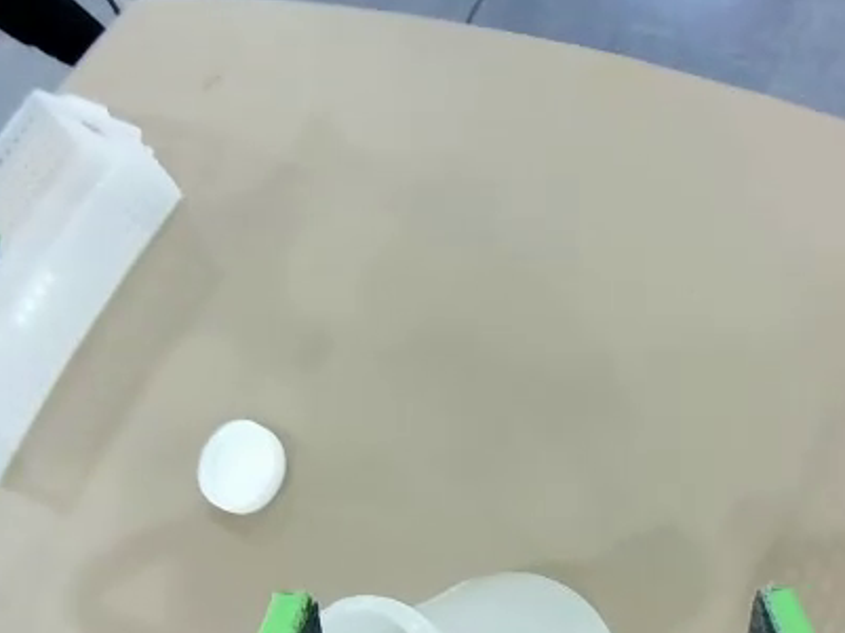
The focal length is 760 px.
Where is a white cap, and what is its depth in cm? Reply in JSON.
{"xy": [243, 465], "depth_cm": 41.0}
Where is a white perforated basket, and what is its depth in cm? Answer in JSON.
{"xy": [64, 171], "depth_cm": 59.0}
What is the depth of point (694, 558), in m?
0.339
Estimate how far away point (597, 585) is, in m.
0.347
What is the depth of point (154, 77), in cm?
60.3
